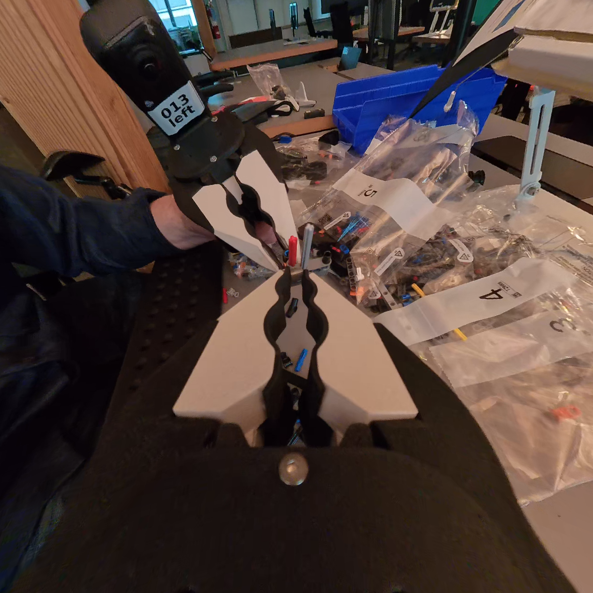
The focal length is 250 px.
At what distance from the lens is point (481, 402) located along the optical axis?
19.3cm

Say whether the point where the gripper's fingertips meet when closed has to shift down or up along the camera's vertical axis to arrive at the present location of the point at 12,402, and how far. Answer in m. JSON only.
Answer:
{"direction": "down", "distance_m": 0.126}

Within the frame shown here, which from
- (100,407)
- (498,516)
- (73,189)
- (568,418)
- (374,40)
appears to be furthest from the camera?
(374,40)

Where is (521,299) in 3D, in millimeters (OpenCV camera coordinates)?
(199, 3, 220)

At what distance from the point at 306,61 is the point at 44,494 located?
211.9 centimetres

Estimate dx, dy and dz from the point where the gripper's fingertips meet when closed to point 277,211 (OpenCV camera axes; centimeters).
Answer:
(-1.4, -4.6, 2.5)

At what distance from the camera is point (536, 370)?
0.196 meters

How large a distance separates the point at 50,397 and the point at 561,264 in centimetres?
58.3

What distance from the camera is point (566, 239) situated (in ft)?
0.884

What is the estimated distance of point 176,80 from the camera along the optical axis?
173mm

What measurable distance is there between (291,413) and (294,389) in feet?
0.068

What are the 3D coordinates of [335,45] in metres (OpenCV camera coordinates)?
(0.230, -1.478, 1.466)

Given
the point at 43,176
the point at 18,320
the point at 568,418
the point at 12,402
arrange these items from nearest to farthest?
1. the point at 568,418
2. the point at 12,402
3. the point at 18,320
4. the point at 43,176

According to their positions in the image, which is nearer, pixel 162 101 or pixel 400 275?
pixel 162 101

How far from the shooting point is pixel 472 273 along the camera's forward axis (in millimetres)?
253

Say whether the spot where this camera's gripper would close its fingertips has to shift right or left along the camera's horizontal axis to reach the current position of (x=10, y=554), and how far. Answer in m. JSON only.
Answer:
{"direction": "left", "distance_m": 0.307}

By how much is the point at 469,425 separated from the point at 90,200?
0.451 metres

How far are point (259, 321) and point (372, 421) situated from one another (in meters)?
0.051

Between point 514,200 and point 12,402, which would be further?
point 514,200

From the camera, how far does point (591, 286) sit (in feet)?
0.695

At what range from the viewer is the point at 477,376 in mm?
206

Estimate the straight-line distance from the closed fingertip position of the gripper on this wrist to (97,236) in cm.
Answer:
32.9

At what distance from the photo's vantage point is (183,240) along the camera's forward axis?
0.345 m

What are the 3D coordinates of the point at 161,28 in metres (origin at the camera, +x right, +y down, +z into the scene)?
(-0.078, -0.155, 0.144)

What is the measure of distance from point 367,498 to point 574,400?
225 mm

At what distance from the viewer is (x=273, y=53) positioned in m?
1.445
